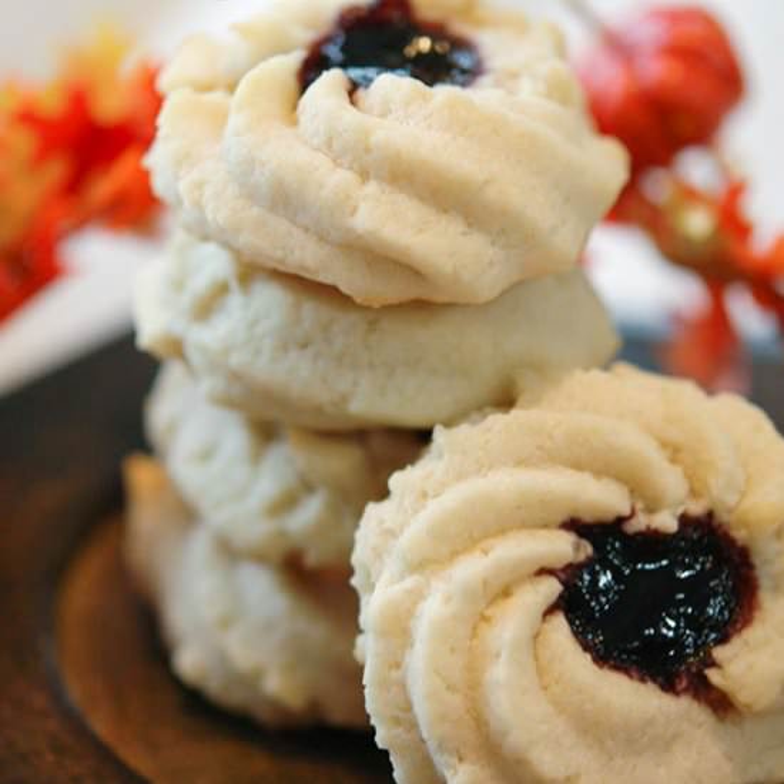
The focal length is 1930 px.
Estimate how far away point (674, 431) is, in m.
0.213
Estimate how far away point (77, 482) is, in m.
0.285
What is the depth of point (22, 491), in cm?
28.1
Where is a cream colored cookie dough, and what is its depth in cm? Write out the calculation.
Pixel: (358, 342)
Opposite edges: (140, 329), (610, 355)
Size in the image = √((610 − 140)² + (355 − 329)²) = 471 px
Real size ≈ 5.4 cm
Distance = focal length × real size ÷ size in the image = 1930 × 5.4 ÷ 471 = 22.1 cm
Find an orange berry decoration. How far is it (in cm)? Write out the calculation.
Pixel: (662, 81)
Opposite edges: (600, 129), (724, 33)
Size in the image = √((724 − 600)² + (129 − 33)²) = 157 px
Real size ≈ 2.4 cm
Distance = focal length × real size ÷ size in the image = 1930 × 2.4 ÷ 157 = 29.5 cm
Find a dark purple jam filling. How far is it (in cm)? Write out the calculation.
Pixel: (659, 600)
Opposite edges: (560, 596), (754, 603)
Size in the image = √((754 − 560)² + (603 − 596)²) = 194 px
Real size ≈ 2.0 cm
Distance = focal length × real size ÷ size in the image = 1930 × 2.0 ÷ 194 = 19.9 cm
